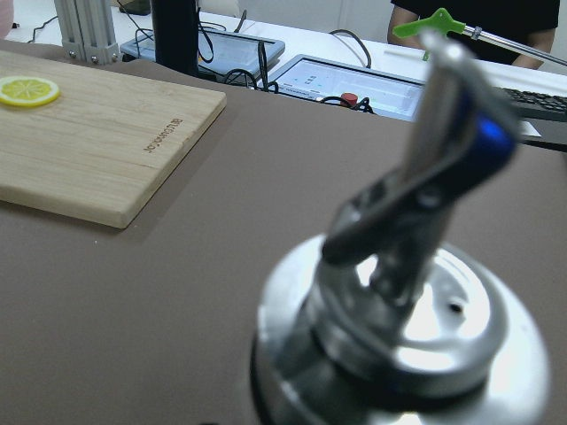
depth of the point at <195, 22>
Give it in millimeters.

Roughly 660 millimeters

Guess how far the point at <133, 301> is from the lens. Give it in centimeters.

Roughly 26.7 centimeters

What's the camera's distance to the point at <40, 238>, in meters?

Roughly 0.303 meters

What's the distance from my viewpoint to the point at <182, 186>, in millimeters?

Roughly 368 millimeters

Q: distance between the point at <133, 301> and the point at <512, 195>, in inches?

Roughly 14.2 inches

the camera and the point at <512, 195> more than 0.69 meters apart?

No

